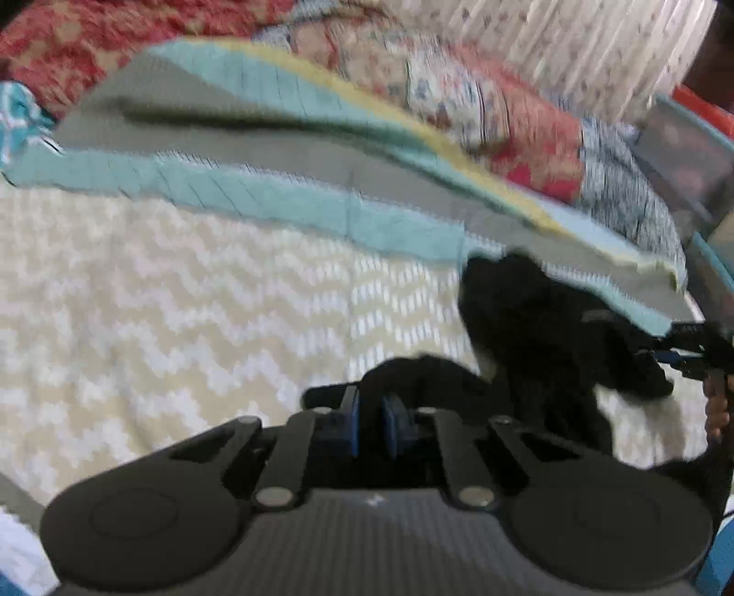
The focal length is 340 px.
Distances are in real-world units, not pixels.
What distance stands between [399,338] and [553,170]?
0.510 metres

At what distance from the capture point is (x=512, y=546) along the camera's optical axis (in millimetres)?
44

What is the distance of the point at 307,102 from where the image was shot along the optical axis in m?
0.395

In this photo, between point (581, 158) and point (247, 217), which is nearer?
point (247, 217)

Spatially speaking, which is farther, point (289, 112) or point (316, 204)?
point (289, 112)

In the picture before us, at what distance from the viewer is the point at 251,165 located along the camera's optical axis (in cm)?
33.7

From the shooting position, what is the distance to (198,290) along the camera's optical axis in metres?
0.212

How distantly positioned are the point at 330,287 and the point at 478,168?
0.373 m

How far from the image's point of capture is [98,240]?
206mm

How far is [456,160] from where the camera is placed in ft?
1.530

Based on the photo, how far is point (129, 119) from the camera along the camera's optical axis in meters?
0.322

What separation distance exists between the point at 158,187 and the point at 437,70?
45.9 centimetres

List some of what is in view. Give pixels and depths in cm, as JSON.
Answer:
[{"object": "chevron-patterned bedspread", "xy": [161, 298], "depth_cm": 19.5}]

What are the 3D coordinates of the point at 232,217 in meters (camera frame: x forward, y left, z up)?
(0.276, 0.127, 0.088)

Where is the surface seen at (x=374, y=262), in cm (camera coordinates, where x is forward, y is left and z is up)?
(29.6, 0.1, 4.6)

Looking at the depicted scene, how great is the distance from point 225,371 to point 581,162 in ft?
2.324

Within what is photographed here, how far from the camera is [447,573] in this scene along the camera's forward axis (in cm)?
4.0

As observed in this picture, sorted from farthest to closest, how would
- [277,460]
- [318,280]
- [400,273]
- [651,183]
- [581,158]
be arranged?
[651,183] > [581,158] > [400,273] > [318,280] > [277,460]
